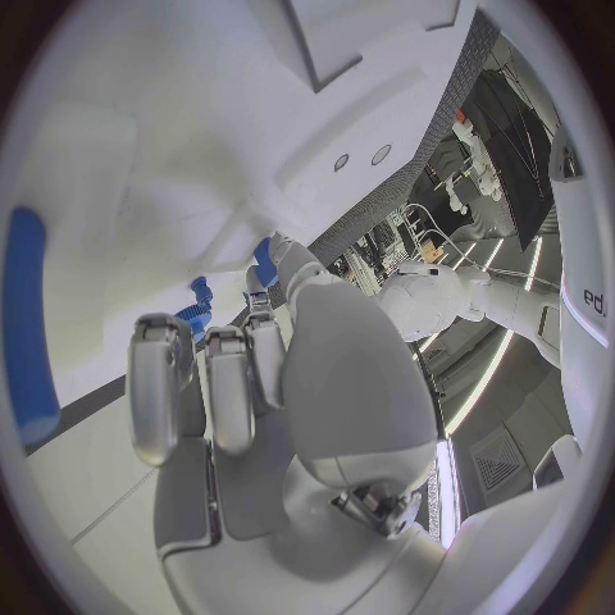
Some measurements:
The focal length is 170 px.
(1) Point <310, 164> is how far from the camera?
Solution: I'd estimate 3.7 inches.
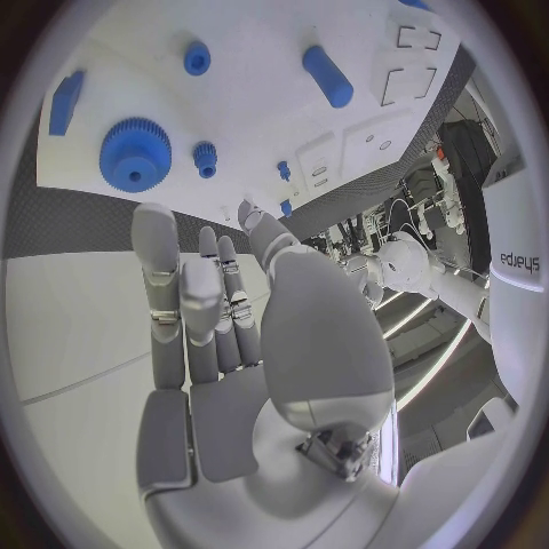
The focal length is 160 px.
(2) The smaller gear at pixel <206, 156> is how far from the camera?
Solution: I'd estimate 4.6 inches.
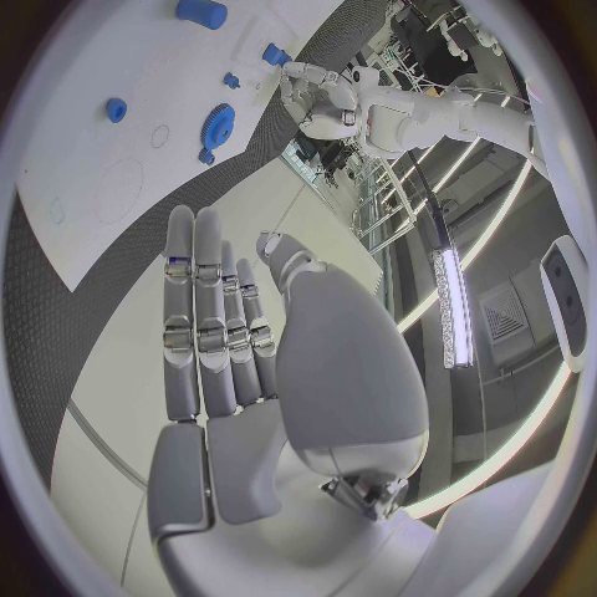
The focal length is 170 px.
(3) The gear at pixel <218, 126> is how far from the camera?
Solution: I'd estimate 7.0 inches.
